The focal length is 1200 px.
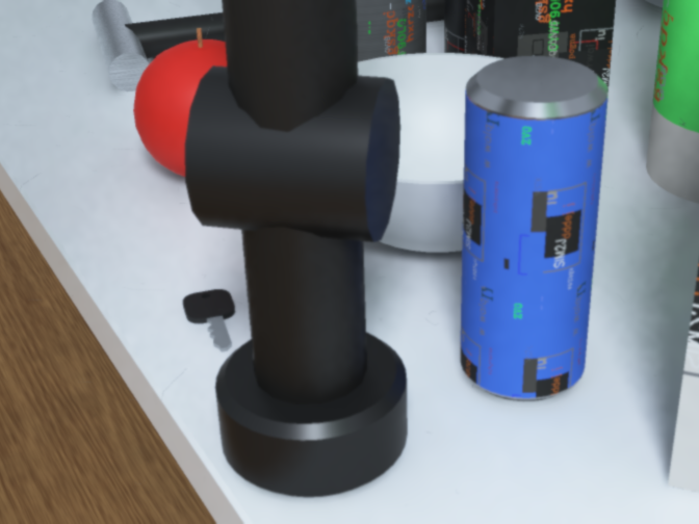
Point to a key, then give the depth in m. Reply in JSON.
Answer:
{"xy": [211, 313], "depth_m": 0.556}

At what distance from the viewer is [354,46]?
388mm

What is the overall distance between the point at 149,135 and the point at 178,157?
2.0cm

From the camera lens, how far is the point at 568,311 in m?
0.47

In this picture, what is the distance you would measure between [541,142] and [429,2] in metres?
0.46

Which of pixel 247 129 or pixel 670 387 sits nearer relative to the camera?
pixel 247 129

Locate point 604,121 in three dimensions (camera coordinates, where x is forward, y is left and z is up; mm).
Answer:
(444, -95, 52)

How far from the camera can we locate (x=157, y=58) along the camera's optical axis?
0.65 m

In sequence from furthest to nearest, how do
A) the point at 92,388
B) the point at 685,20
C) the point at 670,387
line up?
the point at 92,388 → the point at 685,20 → the point at 670,387

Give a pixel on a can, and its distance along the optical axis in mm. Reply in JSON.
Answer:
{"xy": [529, 224], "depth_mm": 449}

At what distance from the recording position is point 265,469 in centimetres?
44.5

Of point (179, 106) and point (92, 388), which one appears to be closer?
point (179, 106)

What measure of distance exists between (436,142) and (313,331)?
266 millimetres

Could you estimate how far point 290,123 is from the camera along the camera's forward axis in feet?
1.26

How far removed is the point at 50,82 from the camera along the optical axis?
806mm

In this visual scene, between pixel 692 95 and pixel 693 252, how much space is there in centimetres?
8.3

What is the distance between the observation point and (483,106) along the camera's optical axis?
43.6cm

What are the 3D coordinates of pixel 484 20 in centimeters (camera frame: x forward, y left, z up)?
(67.5, -7.6, 13.6)

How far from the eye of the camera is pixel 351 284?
1.400 ft
